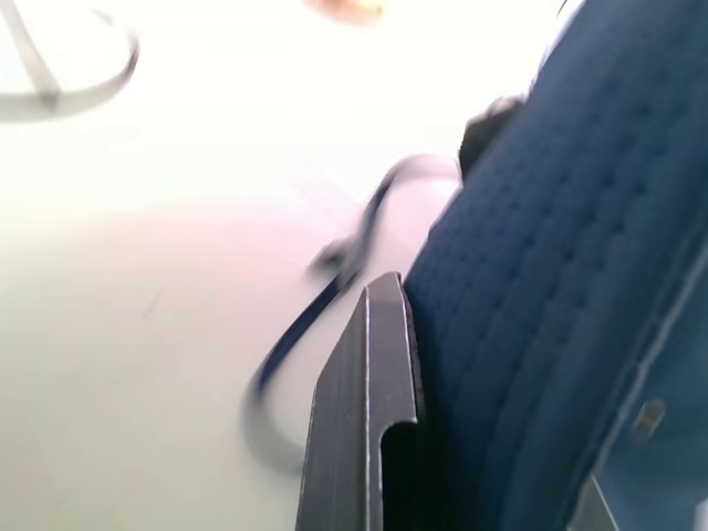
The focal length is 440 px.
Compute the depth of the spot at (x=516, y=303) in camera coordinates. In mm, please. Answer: 60
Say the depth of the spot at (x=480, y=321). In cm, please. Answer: 6.2
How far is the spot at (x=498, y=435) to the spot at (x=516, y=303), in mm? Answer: 18
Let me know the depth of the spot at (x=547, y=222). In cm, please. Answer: 6.3
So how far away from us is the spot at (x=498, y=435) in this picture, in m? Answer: 0.056
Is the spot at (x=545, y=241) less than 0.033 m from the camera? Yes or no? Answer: no
